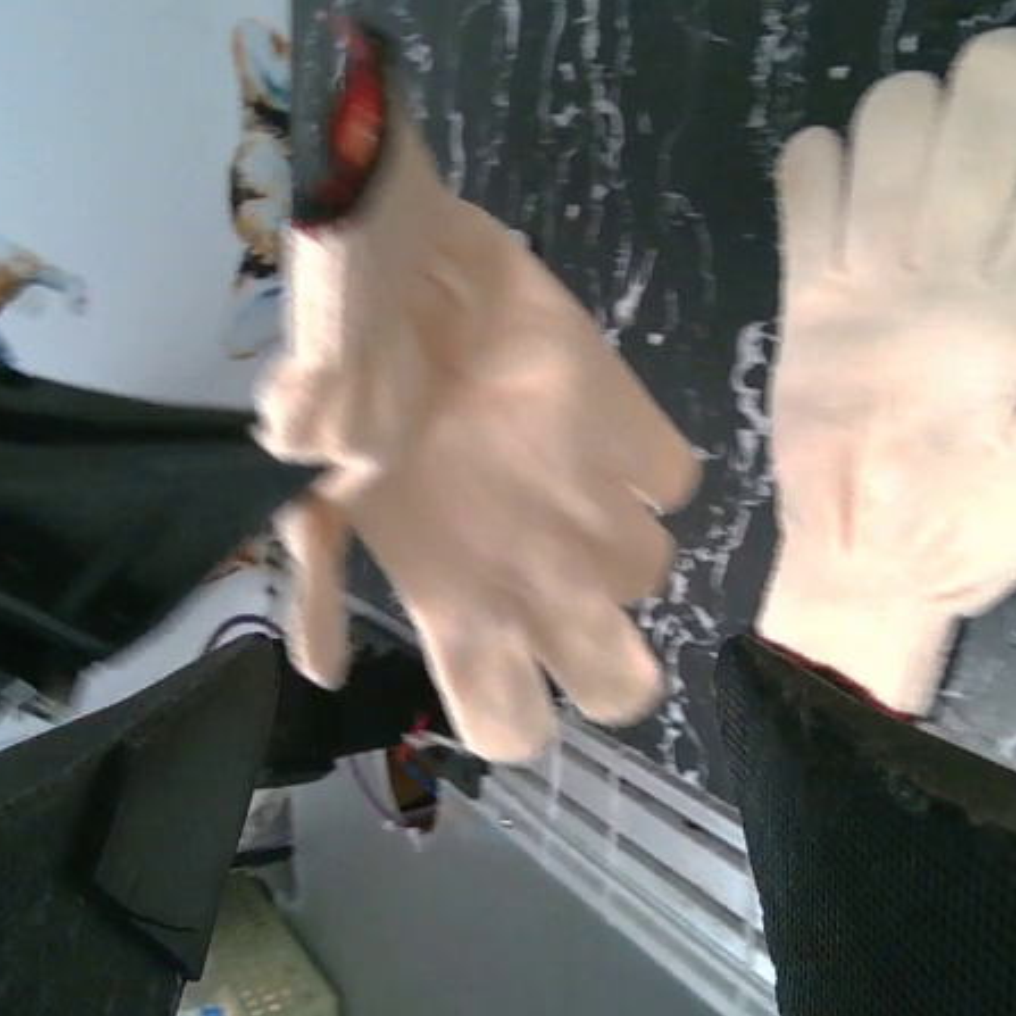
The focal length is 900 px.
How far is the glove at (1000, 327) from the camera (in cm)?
26.5
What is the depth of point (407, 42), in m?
0.568
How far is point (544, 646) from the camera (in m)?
0.272
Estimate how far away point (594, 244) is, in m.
0.429
